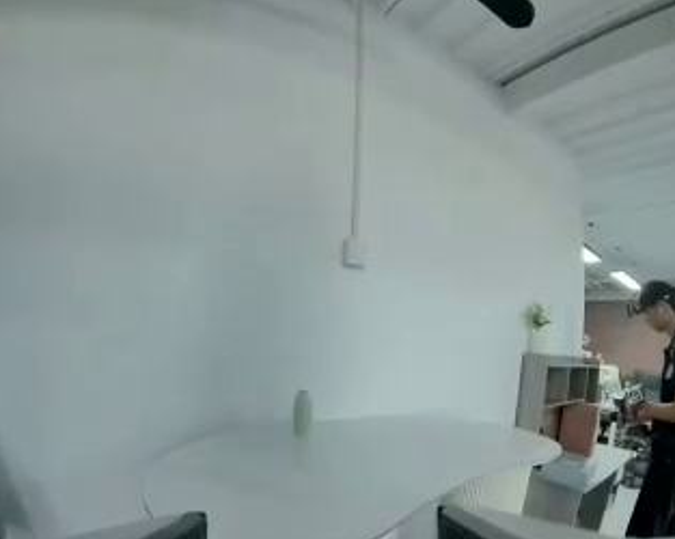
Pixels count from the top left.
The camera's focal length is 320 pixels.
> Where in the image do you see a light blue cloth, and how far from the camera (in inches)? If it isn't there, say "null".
null
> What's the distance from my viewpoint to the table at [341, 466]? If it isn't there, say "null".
approximately 24.1 in
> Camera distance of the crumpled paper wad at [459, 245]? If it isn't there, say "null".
null
